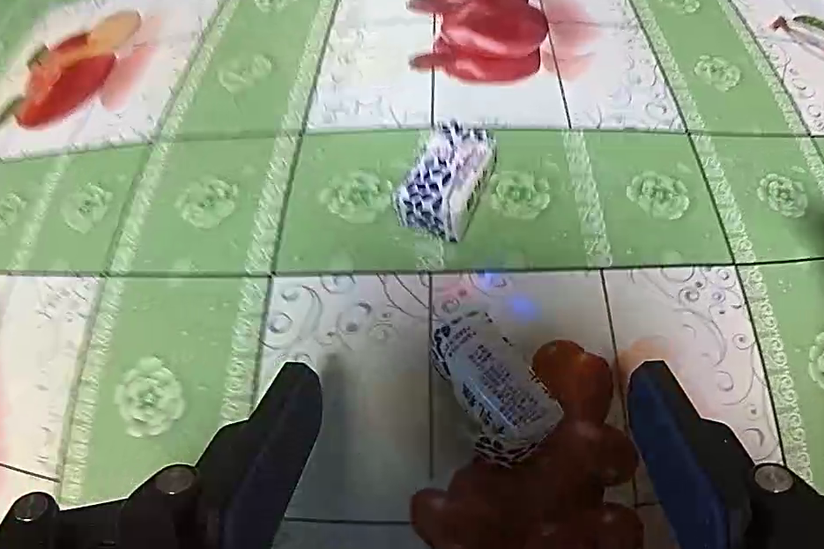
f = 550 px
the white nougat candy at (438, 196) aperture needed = 20 mm.
